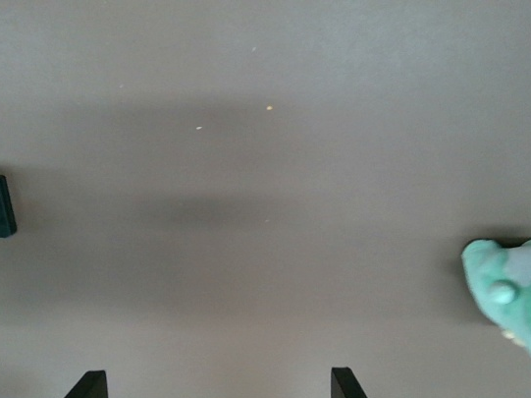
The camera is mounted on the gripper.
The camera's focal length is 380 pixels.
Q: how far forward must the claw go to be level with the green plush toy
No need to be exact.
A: Approx. 8 inches
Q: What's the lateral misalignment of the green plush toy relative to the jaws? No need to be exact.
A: 11 inches right
